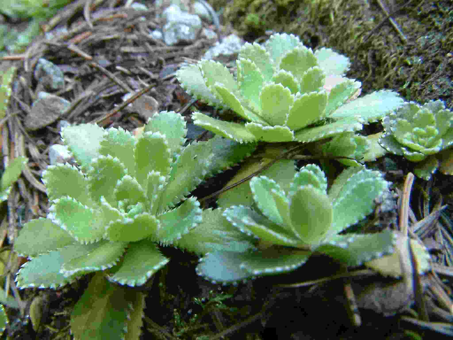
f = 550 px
Along the camera's viewing axis, the thick fleshy leaf seen at (50,267) is eleven centimetres out.
Seen from the camera, the lime green leaf seen at (214,235) lies at a depth of eleven centimetres.
The camera is separated from the rosette of leaves seen at (283,93) by twelve centimetres.
Physically, the rosette of leaves seen at (283,93) is about five centimetres in length.
